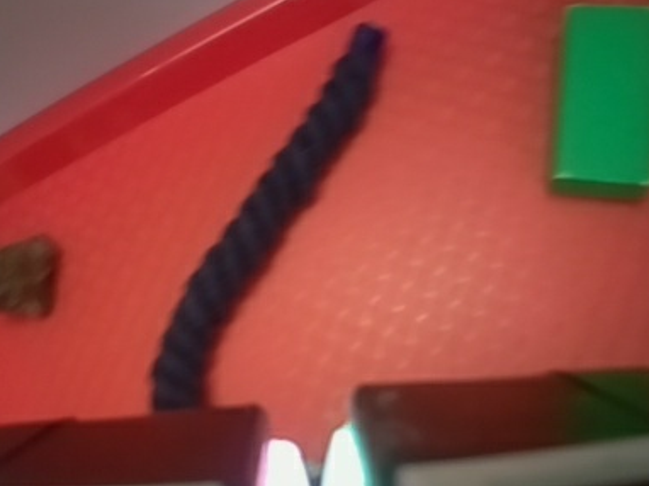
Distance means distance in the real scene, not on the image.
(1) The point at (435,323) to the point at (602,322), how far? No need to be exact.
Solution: Around 52 mm, point to point.
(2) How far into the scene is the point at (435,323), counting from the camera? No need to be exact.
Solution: Somewhere near 187 mm.
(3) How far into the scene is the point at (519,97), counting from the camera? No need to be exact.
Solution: That's 197 mm.
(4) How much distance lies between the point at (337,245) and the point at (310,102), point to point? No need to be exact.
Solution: Somewhere around 59 mm.
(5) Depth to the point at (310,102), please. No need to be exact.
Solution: About 218 mm.
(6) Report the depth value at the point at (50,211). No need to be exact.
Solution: Its depth is about 238 mm.
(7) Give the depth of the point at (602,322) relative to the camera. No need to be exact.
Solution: It's about 175 mm away.
